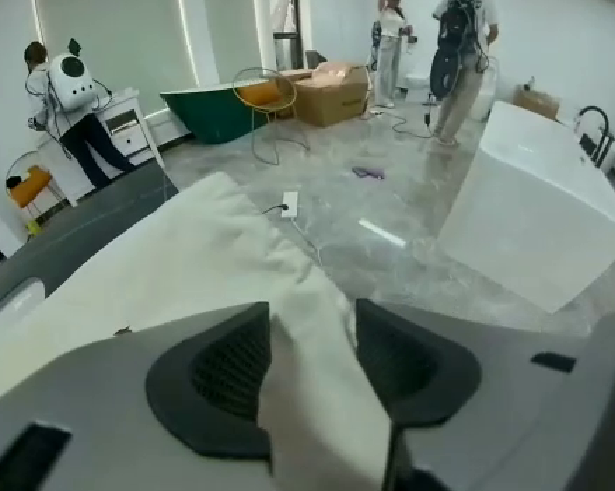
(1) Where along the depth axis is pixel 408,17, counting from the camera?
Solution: Somewhere near 205.8 cm.
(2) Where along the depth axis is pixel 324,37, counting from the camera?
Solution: Somewhere near 243.8 cm.
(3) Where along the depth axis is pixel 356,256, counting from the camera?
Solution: Somewhere near 104.7 cm.
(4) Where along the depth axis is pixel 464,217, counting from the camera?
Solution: Somewhere near 81.7 cm.
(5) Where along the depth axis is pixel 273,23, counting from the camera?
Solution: Somewhere near 207.8 cm.
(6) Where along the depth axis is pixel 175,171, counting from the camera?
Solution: Somewhere near 174.4 cm.
